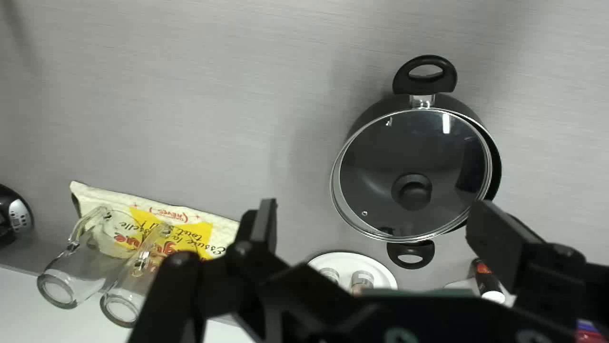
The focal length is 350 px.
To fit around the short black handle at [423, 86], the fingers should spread 5 cm.
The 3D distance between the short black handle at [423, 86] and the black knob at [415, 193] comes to 15 cm.
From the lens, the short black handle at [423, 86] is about 47 cm away.
